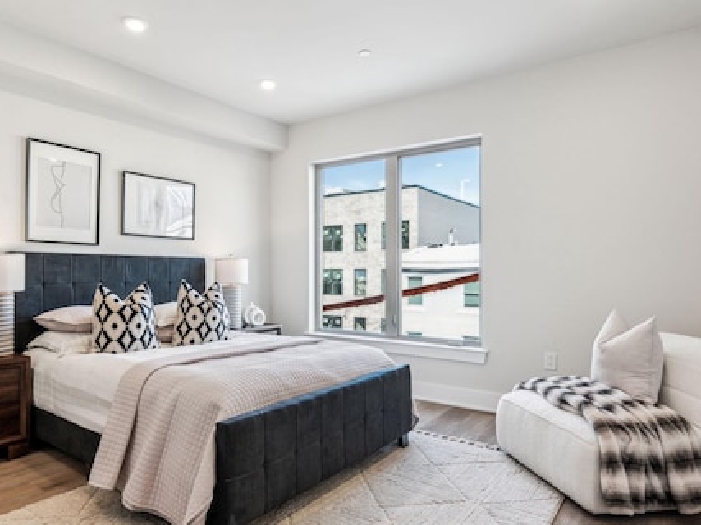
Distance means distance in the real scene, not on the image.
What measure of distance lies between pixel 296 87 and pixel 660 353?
3174 mm

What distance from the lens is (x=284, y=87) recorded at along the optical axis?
4167 millimetres

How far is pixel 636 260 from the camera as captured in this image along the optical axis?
3480 millimetres

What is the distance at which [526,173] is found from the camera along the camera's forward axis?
391 cm

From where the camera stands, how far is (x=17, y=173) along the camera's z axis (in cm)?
326

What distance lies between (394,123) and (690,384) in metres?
2.99

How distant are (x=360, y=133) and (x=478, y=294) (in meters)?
1.84

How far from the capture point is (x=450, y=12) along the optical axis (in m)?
3.03

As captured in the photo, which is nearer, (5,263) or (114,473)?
(114,473)

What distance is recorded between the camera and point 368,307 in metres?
4.91

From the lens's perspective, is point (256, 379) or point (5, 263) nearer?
point (256, 379)

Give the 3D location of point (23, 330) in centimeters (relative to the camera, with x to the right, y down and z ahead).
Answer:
(-218, 45, 319)

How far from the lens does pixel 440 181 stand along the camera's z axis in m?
4.56

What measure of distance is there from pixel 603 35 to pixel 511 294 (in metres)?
1.85

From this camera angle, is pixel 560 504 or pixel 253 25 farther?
pixel 253 25

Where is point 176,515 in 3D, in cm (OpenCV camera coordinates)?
(-70, 101, 194)

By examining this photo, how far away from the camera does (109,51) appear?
11.2 feet

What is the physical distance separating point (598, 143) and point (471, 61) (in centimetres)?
106

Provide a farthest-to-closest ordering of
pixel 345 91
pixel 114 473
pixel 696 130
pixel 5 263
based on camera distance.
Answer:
pixel 345 91, pixel 696 130, pixel 5 263, pixel 114 473

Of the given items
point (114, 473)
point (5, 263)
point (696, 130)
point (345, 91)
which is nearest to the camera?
point (114, 473)

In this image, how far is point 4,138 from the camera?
126 inches

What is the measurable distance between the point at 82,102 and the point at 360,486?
3280 mm

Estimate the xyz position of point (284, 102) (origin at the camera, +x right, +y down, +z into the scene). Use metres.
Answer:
(-0.60, -1.44, 4.53)
